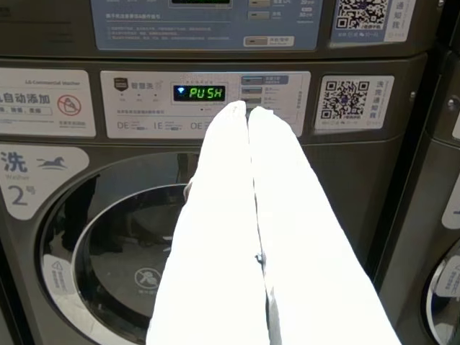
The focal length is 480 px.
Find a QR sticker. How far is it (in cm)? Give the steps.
Location: (362, 1)
Endpoints: (339, 4), (388, 5)
Span in pixels = √((388 − 339)² + (5 − 4)²) = 49 px
Physical span ≈ 6.2 cm
Depth = focal length × physical span ÷ span in pixels = 480 × 6.2 ÷ 49 = 60.7 cm
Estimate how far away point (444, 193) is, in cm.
74.6
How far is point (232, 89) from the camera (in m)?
0.642
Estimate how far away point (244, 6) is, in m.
0.575
